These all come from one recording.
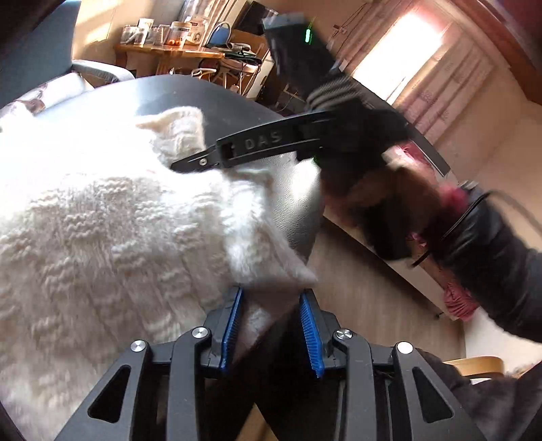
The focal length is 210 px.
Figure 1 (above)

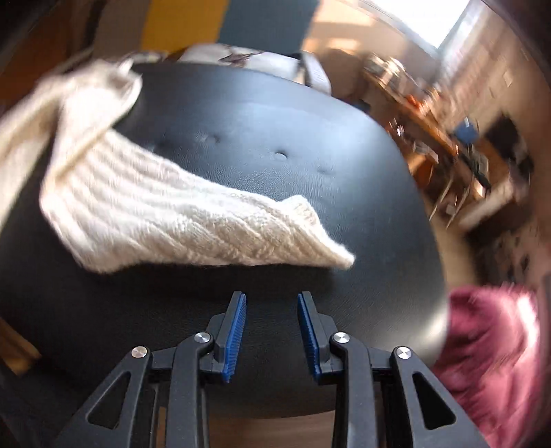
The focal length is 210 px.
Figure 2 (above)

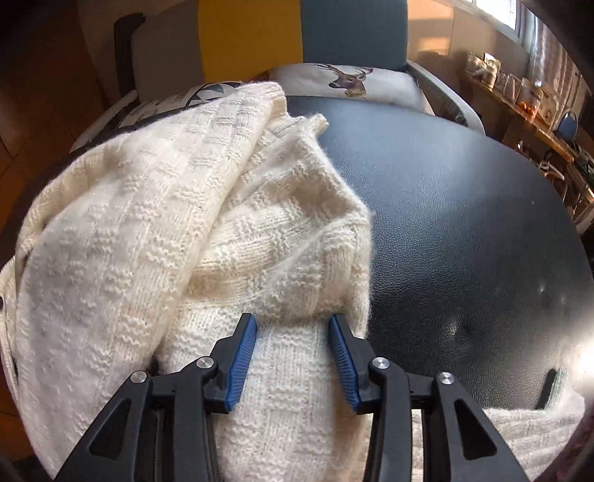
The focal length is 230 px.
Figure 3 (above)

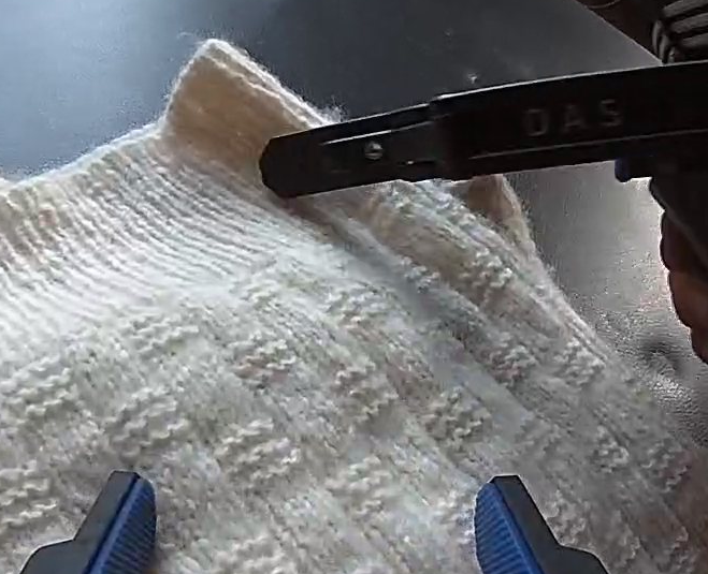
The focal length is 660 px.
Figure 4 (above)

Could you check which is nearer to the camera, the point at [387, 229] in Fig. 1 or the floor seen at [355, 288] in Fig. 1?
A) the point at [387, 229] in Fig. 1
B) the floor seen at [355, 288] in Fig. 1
A
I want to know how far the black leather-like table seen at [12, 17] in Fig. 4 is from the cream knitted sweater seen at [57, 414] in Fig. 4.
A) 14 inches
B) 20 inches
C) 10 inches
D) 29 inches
C
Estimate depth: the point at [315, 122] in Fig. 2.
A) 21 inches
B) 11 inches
B
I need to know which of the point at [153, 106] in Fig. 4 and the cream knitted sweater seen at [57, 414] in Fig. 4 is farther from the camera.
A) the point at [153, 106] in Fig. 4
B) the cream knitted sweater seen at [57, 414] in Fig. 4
A
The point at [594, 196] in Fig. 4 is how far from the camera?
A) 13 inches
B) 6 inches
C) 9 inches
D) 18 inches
A
